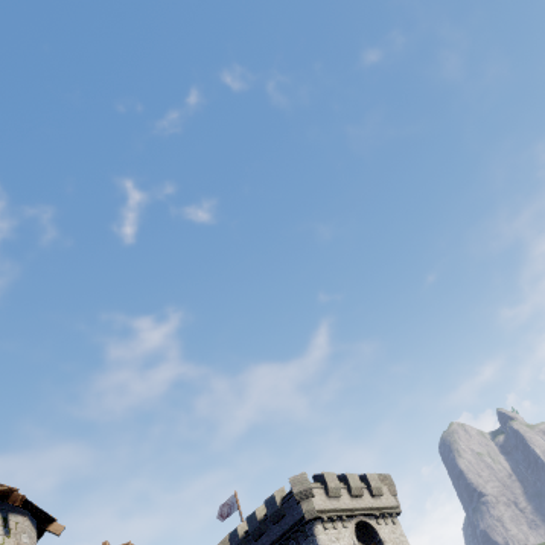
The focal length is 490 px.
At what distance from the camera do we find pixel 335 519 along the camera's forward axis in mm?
34056

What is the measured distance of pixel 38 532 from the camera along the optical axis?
15684mm

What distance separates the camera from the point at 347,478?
37171 mm

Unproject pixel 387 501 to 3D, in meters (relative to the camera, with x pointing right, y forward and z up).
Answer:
(9.85, 38.61, -19.45)

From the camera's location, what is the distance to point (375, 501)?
37.7m

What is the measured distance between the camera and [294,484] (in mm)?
34432

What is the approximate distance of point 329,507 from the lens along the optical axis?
113ft

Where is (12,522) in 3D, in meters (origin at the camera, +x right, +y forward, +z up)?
(-7.01, 13.94, -7.09)

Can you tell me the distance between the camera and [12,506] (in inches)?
561

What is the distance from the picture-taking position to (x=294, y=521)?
33.8m

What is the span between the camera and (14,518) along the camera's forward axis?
14.1 metres
